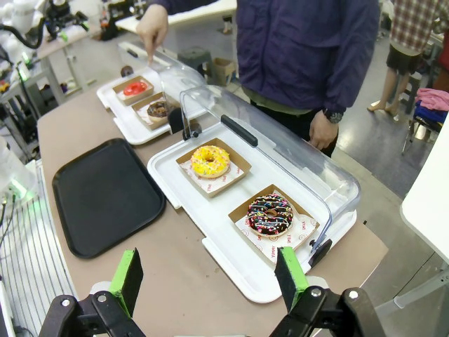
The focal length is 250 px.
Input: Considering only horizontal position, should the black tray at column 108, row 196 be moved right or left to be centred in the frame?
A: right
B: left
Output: A
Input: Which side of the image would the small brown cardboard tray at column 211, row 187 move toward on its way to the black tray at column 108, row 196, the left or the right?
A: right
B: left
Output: B
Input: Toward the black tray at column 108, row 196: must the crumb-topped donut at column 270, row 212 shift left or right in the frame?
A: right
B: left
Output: B
